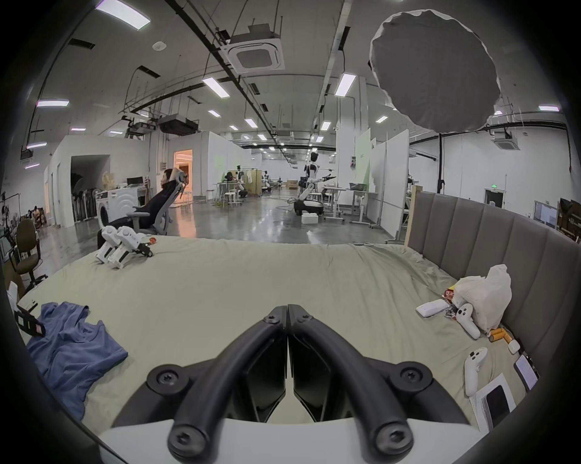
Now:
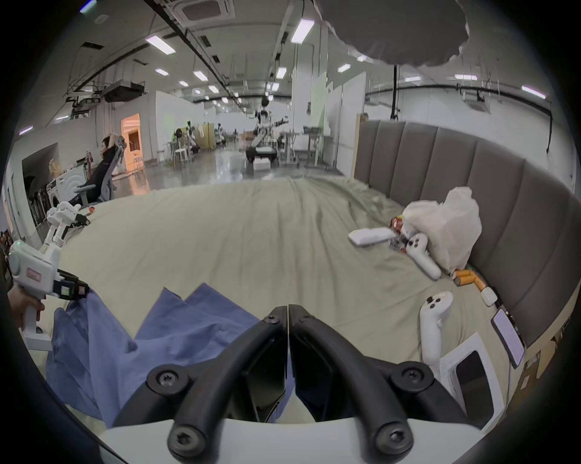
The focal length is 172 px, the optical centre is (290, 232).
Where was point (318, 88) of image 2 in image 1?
[362, 144]
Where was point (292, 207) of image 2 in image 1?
[367, 280]
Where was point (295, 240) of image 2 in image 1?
[378, 313]
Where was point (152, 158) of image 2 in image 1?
[200, 194]
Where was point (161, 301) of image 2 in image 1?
hidden
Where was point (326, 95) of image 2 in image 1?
[370, 152]
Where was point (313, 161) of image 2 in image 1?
[357, 217]
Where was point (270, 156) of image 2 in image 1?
[317, 210]
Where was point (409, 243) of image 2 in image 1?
[459, 311]
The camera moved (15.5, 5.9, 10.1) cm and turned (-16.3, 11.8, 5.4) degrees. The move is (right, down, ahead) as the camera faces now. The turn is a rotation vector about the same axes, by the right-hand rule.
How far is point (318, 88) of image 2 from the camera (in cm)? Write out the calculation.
In image 1: (362, 144)
Lens distortion: too large to triangulate
Depth by eye ≈ 291.5 cm
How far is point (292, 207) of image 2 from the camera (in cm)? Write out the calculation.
In image 1: (367, 280)
Lens distortion: too large to triangulate
Depth by eye ≈ 53.8 cm
